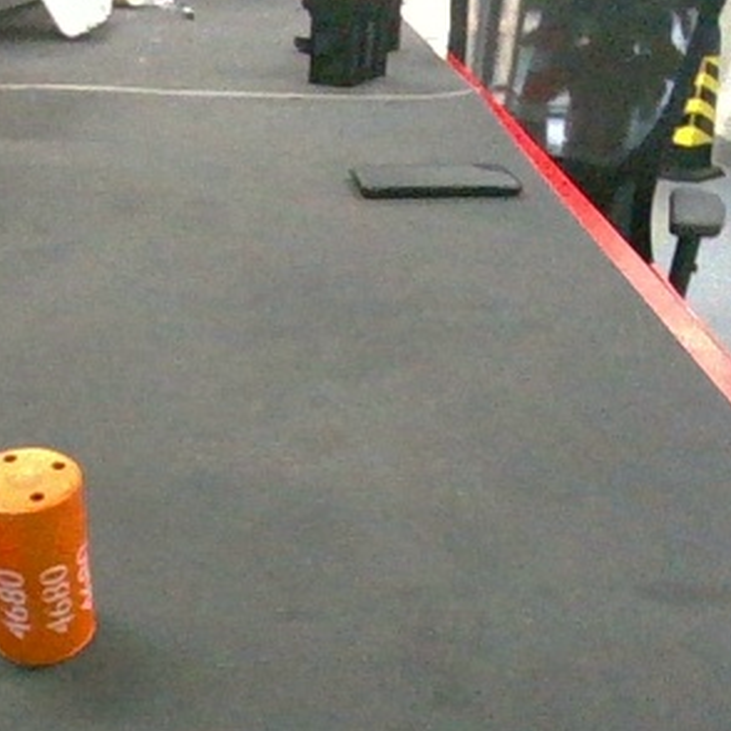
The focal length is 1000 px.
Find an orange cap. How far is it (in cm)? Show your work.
Location: (33, 555)
Endpoints: (21, 448), (41, 666)
Size in pixels = sqrt((41 - 21)^2 + (666 - 448)^2) = 219 px
Actual size: about 9.1 cm
Distance from the camera = focal length * actual size / size in pixels = 1000 * 9.1 / 219 = 41.6 cm
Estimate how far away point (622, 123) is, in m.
1.834
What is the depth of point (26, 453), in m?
0.407
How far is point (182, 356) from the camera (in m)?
0.691
